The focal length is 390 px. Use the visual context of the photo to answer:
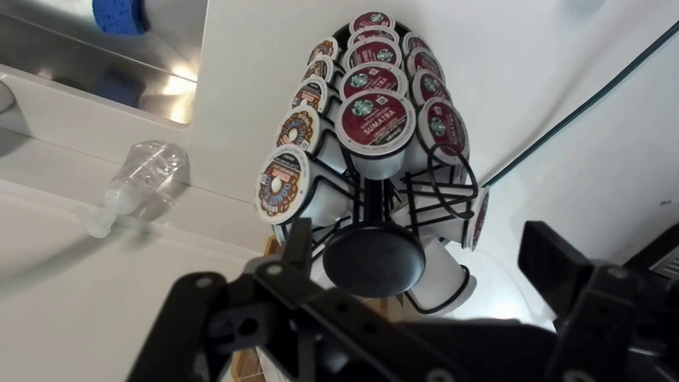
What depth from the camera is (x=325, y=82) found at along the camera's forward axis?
0.325 meters

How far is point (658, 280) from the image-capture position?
2.153ft

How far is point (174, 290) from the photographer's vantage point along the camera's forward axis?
10.3 centimetres

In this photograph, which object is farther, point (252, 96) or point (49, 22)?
point (49, 22)

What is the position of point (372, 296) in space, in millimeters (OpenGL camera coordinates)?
(21, -71, -265)

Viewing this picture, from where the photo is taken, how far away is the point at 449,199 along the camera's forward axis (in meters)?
0.276

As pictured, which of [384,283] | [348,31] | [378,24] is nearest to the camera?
[384,283]

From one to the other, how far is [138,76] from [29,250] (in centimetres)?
35.7

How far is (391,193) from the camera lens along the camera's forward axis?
0.292 m

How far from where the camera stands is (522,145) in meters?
0.579

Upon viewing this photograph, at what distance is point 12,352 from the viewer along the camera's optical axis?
16.47 inches

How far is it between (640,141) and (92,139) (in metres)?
0.820

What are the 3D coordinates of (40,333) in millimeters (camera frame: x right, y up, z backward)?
(-341, -160, -439)

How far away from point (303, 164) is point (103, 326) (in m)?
0.398

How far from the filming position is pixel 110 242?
55.4 centimetres

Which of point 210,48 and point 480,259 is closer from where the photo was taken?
point 210,48

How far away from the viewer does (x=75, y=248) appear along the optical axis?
1.738 feet

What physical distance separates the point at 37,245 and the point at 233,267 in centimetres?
25.3

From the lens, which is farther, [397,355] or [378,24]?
[378,24]

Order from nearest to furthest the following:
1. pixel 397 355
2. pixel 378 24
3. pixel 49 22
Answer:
1. pixel 397 355
2. pixel 378 24
3. pixel 49 22

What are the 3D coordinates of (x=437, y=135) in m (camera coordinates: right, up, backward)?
(0.066, 0.039, -0.267)

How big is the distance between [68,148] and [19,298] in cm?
26.0

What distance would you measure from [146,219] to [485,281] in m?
0.613
